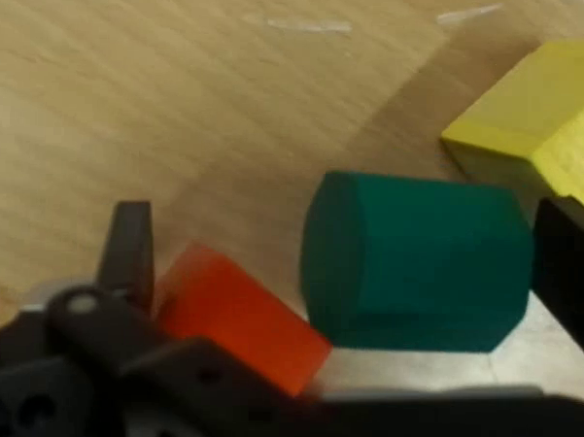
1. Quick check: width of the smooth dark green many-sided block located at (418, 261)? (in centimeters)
5.0 centimeters.
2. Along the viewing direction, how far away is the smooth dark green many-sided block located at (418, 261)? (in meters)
0.140 meters.
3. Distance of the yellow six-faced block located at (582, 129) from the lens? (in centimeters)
15.2 centimeters.
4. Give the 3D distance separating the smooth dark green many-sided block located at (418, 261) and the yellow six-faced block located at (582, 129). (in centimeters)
4.8 centimeters.
